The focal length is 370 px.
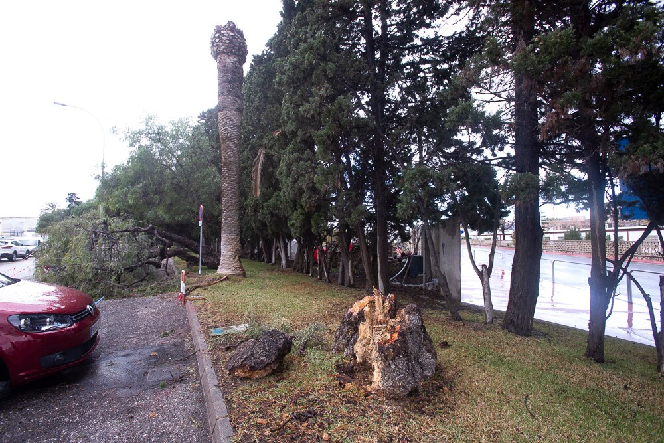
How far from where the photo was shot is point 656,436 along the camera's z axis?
3070 millimetres

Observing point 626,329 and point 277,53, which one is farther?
point 277,53

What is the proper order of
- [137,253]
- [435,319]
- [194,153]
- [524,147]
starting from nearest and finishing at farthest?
[524,147]
[435,319]
[137,253]
[194,153]

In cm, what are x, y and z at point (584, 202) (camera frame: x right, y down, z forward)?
(425, -32, 630)

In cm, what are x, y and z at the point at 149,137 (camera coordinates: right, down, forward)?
(-856, -391, 1753)

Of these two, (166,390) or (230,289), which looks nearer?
(166,390)

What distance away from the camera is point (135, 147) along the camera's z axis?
17.5 meters

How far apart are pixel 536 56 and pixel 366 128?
14.7 feet

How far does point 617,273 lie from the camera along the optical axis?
509 cm

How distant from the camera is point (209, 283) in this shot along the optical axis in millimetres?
11445

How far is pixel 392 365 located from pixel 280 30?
13.2 meters

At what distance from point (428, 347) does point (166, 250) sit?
11669 millimetres

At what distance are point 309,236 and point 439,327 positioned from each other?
28.1ft

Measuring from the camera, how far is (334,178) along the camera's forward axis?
29.8 feet

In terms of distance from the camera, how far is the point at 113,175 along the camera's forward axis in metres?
18.0

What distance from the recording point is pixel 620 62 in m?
4.02

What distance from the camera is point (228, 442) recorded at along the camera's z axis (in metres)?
2.90

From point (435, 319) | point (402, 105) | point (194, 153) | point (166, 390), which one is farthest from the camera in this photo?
point (194, 153)

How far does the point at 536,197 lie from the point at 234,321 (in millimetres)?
5364

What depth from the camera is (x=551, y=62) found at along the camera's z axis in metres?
4.38

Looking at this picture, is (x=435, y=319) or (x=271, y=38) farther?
(x=271, y=38)

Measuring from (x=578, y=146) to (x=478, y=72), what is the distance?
208 centimetres

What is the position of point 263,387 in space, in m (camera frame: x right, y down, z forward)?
(-0.70, 1.70, 3.83)
